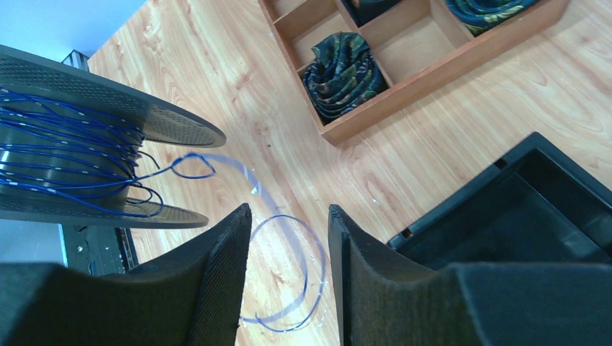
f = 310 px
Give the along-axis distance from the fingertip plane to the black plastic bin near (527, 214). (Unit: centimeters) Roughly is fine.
7 centimeters.
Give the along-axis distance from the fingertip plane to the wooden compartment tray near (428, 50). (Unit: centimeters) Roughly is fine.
25 centimeters.
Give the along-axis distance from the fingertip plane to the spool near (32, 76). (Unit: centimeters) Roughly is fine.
5 centimeters.
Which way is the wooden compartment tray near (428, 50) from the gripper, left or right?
Right.
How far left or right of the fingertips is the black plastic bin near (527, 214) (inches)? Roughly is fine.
Right by 8 inches.
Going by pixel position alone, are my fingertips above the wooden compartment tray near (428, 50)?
No.
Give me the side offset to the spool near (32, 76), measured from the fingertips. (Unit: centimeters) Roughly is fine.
Left by 13 centimeters.
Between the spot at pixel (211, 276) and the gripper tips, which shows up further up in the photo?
The gripper tips.
